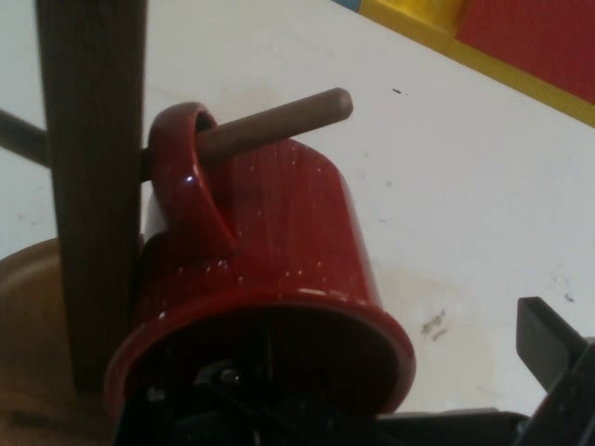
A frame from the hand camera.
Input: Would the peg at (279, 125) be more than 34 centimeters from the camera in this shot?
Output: No.
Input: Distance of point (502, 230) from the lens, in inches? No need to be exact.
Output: The depth is 16 inches.
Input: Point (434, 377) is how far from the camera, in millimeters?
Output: Its depth is about 304 millimeters.
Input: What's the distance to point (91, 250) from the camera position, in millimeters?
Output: Point (91, 250) sits about 172 millimeters away.
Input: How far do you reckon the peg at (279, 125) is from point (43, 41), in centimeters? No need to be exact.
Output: approx 6 centimeters
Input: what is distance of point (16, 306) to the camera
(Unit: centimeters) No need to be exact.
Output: I'd say 26 centimeters.
